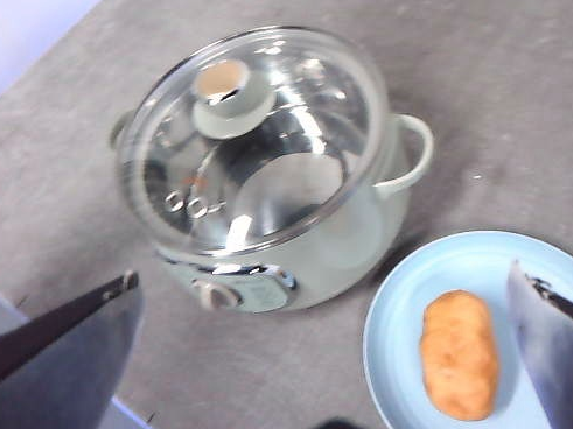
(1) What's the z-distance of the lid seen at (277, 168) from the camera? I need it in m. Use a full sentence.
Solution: As far as I can tell, the lid seen at (277, 168) is 0.561 m from the camera.
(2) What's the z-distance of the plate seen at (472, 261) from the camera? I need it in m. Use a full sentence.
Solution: As far as I can tell, the plate seen at (472, 261) is 0.463 m from the camera.
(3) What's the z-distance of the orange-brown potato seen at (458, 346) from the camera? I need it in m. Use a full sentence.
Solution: As far as I can tell, the orange-brown potato seen at (458, 346) is 0.384 m from the camera.
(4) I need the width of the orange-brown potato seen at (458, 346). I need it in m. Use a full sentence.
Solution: The orange-brown potato seen at (458, 346) is roughly 0.054 m across.
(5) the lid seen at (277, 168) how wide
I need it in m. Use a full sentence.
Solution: The width across the lid seen at (277, 168) works out to 0.234 m.
